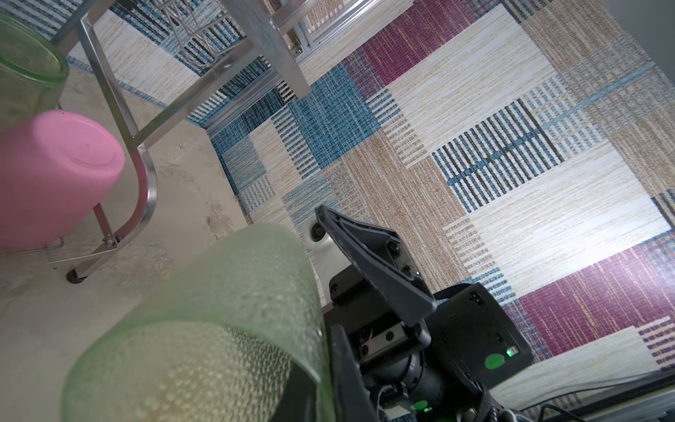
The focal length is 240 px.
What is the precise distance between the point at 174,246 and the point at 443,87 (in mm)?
668

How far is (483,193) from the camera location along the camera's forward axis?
54.7 centimetres

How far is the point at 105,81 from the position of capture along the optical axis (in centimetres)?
25.2

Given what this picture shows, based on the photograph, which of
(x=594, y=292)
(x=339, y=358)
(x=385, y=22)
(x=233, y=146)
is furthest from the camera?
(x=233, y=146)

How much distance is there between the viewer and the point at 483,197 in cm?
54.6

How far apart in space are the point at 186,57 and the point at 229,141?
9.72 inches

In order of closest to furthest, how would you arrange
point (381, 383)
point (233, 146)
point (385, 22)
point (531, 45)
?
point (381, 383) → point (531, 45) → point (385, 22) → point (233, 146)

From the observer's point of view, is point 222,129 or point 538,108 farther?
point 222,129

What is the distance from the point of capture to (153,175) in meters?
0.247

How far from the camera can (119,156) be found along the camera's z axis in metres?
0.214

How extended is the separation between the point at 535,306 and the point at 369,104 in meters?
0.583

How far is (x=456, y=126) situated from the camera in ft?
1.857

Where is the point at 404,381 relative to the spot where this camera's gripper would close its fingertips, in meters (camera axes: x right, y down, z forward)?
(0.063, 0.075, 0.085)

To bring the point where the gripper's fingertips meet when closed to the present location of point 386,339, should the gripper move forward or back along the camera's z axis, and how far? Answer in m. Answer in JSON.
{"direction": "forward", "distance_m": 0.063}

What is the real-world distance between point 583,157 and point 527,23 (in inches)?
11.98

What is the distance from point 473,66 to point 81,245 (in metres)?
0.792

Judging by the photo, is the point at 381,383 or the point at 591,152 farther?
the point at 591,152

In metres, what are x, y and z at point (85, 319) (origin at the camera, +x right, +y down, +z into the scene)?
(-0.264, 0.120, 0.261)

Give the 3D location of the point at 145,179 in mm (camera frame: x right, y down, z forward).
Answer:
(-181, -24, 239)

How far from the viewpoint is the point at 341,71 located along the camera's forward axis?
0.651m

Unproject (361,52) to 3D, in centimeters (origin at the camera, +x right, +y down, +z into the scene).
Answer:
(10.3, -38.3, 63.6)

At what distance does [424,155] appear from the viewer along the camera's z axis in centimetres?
58.4

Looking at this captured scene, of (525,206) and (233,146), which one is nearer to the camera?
(525,206)

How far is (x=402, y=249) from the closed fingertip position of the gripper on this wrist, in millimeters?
95

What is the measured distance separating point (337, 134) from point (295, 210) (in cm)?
23.1

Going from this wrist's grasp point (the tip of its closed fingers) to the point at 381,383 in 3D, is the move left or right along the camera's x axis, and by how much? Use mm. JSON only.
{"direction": "right", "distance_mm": 44}

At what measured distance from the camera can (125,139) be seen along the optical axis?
0.800 ft
